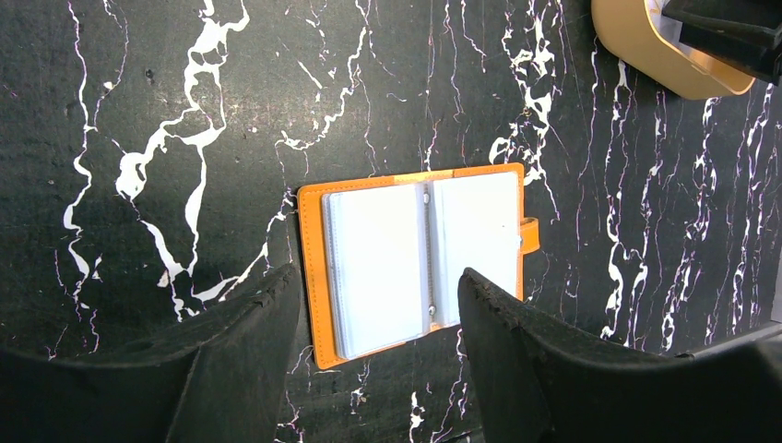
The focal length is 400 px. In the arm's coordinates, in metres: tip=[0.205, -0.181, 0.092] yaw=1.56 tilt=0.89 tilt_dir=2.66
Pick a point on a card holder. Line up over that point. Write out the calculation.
Card holder: pixel (316, 194)
Spot straight below the gripper: (312, 245)
Error right in the picture ≈ 0.003 m
Error up in the picture ≈ 0.027 m
Picture right, in the arm's axes = (cos(yaw), sin(yaw)) = (cos(1.56), sin(1.56)) = (0.011, 1.000)
Picture up, in the arm's axes = (-sin(yaw), cos(yaw)) = (-1.000, 0.011)
Move = error right × picture right + error up × picture up = 0.003 × (0.011, 1.000) + 0.027 × (-1.000, 0.011) = (-0.027, 0.003) m
New position = tip + move = (0.205, -0.181) + (-0.027, 0.003) = (0.178, -0.178) m
Distance to move = √((-0.027)² + 0.003²) = 0.027 m
Lined up before moving (within 0.02 m)? 0.027 ≥ 0.02, so no
